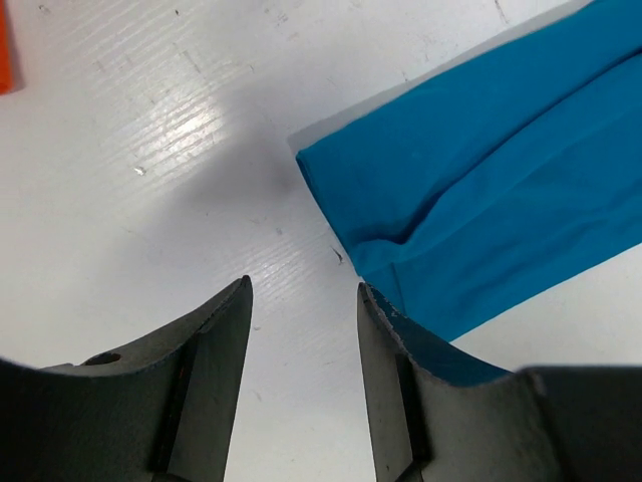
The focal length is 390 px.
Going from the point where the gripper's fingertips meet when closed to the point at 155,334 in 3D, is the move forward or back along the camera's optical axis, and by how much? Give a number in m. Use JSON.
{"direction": "back", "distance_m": 0.057}

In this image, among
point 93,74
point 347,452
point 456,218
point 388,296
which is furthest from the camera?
point 347,452

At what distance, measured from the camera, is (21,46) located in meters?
0.183

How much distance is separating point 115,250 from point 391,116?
0.559 ft

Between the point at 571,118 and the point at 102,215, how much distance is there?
0.272m

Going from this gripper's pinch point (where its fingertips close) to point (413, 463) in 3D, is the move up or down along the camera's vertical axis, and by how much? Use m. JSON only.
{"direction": "down", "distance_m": 0.021}

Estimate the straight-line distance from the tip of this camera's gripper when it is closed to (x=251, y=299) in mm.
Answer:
21

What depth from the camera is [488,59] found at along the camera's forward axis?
0.217 metres

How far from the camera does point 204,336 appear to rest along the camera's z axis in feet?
0.297

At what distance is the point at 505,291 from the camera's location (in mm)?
267

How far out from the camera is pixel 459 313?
0.267 metres

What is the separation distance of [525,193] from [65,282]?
278mm

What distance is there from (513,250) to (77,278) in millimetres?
268

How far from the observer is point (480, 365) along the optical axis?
7.6 centimetres

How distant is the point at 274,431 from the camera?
0.278 metres

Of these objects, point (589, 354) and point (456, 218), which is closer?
point (456, 218)

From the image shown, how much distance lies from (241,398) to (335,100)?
19.9 cm

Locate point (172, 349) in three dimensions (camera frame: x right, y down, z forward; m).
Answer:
(-0.030, 0.022, 0.081)

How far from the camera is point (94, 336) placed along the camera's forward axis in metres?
0.232

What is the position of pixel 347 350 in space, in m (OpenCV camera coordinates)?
(0.019, 0.073, 0.268)

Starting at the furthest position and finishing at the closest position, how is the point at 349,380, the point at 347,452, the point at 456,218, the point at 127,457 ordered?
1. the point at 347,452
2. the point at 349,380
3. the point at 456,218
4. the point at 127,457

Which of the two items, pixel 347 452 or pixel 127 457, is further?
pixel 347 452

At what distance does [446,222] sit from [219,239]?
131mm

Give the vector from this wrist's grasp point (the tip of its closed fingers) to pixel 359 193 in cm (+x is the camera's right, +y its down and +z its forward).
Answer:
(2.9, -4.6, 7.4)

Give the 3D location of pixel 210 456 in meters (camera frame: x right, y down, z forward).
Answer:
(-0.027, 0.053, 0.098)

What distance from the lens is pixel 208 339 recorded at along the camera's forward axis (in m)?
0.094

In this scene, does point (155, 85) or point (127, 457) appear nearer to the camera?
point (127, 457)
